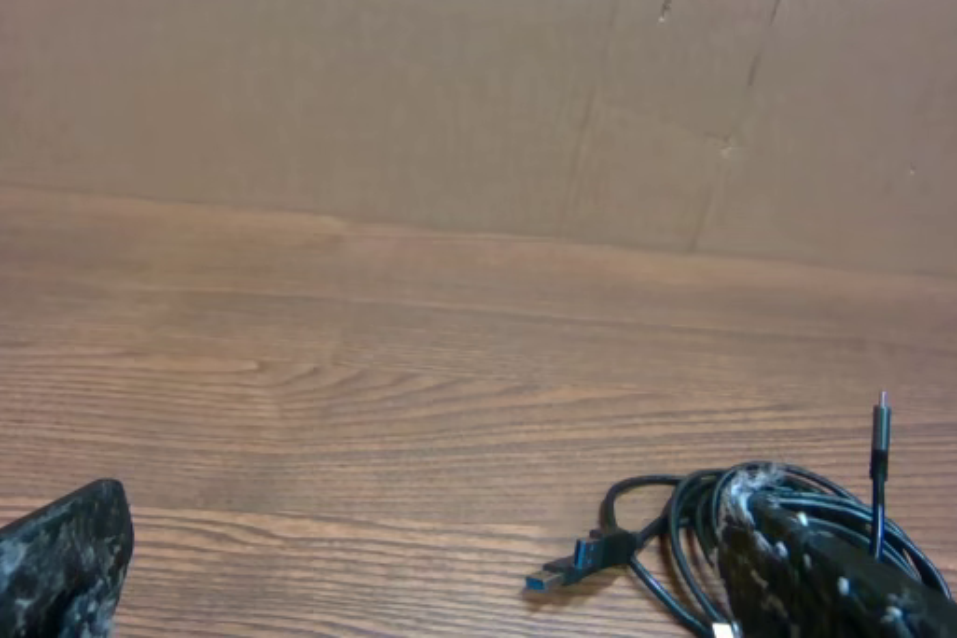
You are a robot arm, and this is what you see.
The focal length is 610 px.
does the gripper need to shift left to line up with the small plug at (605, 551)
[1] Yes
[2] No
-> 2
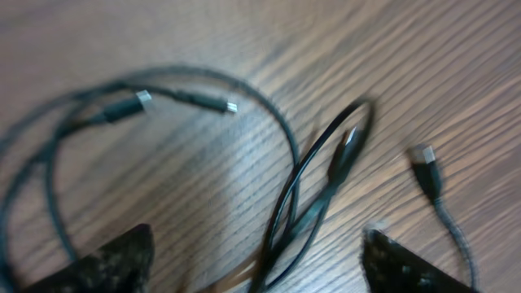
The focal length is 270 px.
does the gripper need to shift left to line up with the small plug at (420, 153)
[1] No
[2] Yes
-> 1
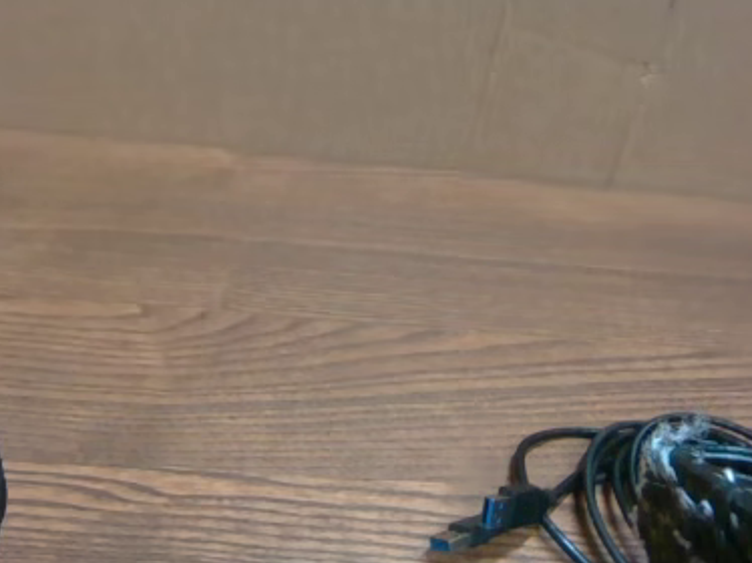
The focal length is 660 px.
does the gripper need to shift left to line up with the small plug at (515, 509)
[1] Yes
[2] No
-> 2
